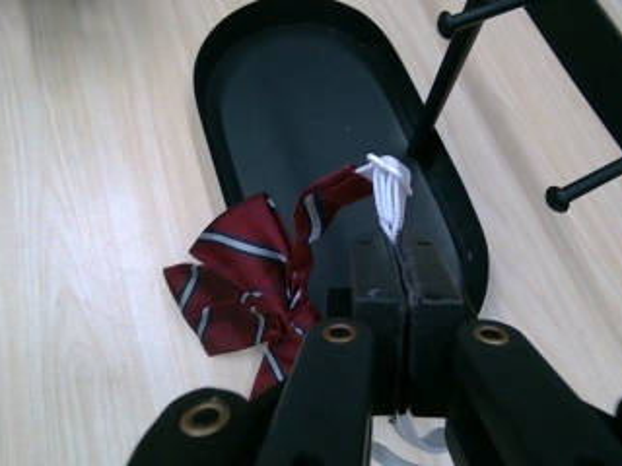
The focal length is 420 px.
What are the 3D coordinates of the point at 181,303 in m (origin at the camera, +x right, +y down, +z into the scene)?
(-0.082, 0.045, 0.277)

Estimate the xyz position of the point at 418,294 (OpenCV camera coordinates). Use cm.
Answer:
(1.9, 1.1, 7.5)

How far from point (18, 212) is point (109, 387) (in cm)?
13.8

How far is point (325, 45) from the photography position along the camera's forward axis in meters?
0.353

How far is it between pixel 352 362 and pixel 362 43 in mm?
339

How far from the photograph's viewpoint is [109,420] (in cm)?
26.3

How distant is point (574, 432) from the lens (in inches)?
1.87

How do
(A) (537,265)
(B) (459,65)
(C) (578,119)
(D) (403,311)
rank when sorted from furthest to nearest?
(C) (578,119)
(A) (537,265)
(B) (459,65)
(D) (403,311)

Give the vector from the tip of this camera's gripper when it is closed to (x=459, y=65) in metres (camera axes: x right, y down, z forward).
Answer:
(0.062, -0.098, 0.112)

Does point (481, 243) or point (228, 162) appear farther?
point (228, 162)

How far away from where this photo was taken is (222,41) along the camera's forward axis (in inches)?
13.30

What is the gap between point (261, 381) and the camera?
265mm

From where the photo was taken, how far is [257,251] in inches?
9.10

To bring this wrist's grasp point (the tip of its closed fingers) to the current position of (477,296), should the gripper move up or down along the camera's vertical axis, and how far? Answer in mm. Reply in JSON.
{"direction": "down", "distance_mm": 36}

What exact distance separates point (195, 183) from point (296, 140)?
81 millimetres

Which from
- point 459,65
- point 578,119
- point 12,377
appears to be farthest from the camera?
point 578,119

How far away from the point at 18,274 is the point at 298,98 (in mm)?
229

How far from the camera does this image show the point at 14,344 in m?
0.277

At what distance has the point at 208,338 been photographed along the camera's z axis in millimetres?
271

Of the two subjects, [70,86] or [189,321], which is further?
[70,86]

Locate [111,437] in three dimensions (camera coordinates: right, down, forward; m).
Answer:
(-0.117, 0.121, 0.259)

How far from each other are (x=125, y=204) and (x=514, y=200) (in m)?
0.287

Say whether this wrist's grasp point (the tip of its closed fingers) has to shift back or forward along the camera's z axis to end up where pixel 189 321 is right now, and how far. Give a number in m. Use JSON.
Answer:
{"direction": "forward", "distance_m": 0.166}

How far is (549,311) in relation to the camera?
0.286 metres

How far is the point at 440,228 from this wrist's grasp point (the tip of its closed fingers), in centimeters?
20.6

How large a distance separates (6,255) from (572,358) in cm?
38.7

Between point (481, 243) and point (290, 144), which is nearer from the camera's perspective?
point (481, 243)
